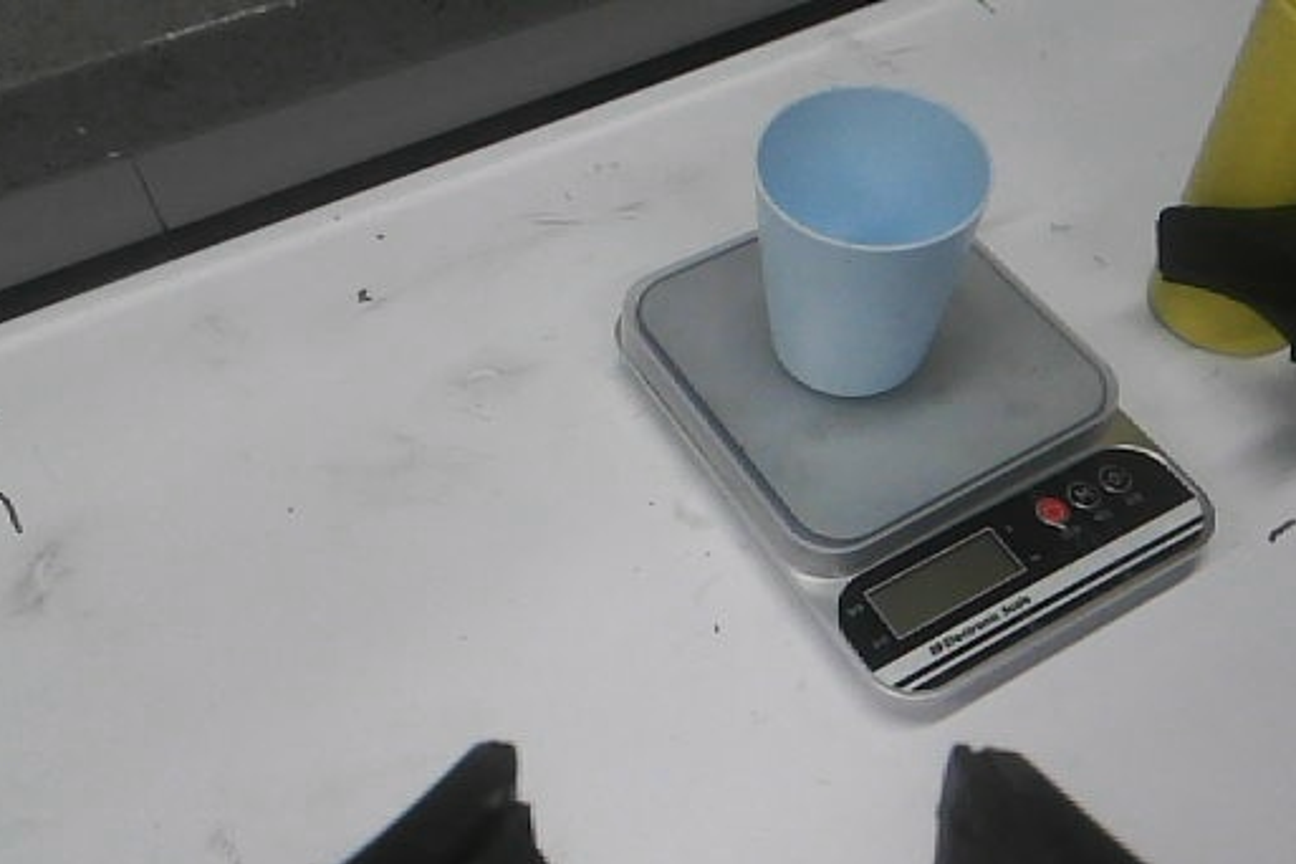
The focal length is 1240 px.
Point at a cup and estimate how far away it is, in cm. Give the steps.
Location: (870, 175)
Opposite edges: (872, 87), (872, 392)
Size in the image = 392 − 87 = 305 px
Physical size ≈ 9.9 cm
Distance = focal length × physical size / size in the image = 1240 × 9.9 / 305 = 40.2 cm
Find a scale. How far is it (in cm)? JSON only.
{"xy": [966, 516], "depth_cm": 43.3}
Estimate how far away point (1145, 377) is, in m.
0.502
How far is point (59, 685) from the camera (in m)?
0.410
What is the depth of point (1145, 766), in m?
0.405
